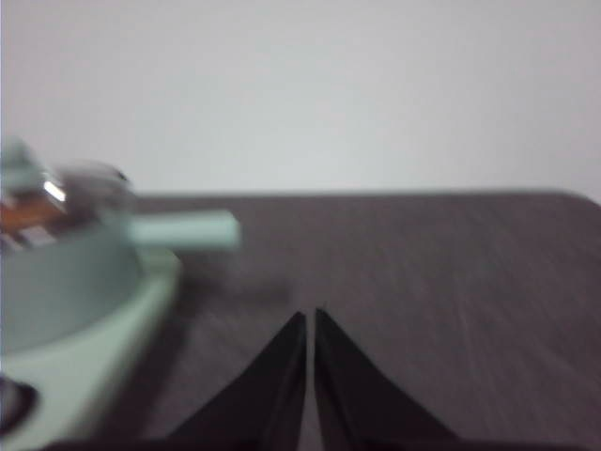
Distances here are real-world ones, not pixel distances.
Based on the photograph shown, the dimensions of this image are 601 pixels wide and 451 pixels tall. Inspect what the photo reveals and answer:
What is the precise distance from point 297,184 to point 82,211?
436mm

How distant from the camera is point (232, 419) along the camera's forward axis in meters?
0.072

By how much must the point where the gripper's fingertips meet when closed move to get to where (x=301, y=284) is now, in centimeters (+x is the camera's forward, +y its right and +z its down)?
(36.0, -0.8, 3.9)

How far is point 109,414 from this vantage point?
31.5 centimetres

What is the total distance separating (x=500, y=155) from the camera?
28.08 inches

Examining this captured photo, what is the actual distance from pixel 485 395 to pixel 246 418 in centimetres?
31.3

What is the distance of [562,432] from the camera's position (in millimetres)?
296

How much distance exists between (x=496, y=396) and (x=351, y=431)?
306 mm

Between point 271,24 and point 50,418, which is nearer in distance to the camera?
point 50,418

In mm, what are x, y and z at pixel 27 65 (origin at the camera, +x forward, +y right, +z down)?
(681, -451, -256)

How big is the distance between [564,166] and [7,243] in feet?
2.533

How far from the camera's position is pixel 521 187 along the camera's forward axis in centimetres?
73.3

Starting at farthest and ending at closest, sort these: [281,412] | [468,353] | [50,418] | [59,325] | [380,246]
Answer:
[380,246] → [468,353] → [59,325] → [50,418] → [281,412]

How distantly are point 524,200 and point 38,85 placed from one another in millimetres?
833

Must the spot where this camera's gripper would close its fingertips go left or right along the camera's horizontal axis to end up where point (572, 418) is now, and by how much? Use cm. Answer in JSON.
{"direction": "right", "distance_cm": 19.1}

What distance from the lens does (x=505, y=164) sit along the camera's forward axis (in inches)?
28.32

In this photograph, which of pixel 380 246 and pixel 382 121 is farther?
pixel 382 121

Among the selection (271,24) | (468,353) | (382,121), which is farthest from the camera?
(382,121)

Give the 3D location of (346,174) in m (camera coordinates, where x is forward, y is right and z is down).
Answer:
(0.738, 0.068, -0.087)

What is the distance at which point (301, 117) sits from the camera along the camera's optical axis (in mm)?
703

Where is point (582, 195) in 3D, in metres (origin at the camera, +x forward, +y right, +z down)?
(0.733, 0.473, -0.049)

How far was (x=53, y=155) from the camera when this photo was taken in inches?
29.16

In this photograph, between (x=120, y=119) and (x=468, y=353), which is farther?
(x=120, y=119)

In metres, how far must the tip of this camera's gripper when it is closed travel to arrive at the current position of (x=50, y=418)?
0.208

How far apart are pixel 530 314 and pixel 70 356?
407 mm

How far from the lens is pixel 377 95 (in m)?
0.683

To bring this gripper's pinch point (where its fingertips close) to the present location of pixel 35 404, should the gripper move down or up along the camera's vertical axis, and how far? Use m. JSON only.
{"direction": "down", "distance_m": 0.076}
